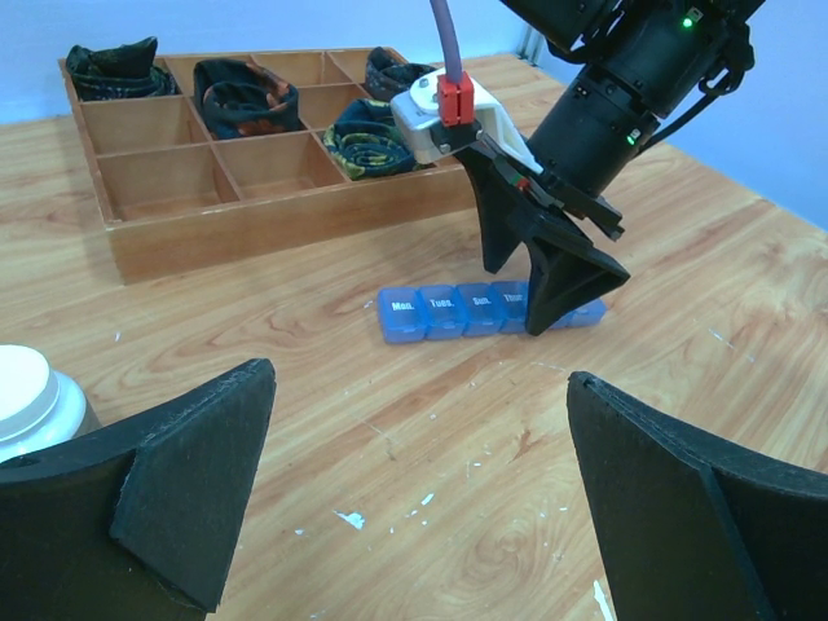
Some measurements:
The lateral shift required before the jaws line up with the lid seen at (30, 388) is 5.9 in left.
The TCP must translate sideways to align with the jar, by 5.8 in left.
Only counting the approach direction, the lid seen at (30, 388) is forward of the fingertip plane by 0.7 in.
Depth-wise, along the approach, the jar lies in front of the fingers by 0.5 in.
